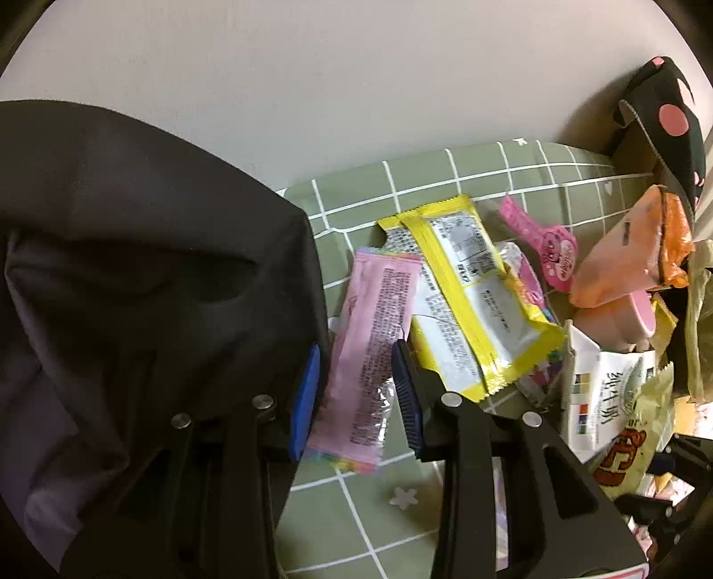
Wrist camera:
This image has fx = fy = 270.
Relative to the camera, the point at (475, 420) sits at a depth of 0.066 metres.
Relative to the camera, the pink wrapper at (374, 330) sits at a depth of 0.131 metres.
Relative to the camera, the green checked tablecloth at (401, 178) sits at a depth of 0.184 metres.
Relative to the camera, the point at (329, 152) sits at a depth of 0.183 metres.
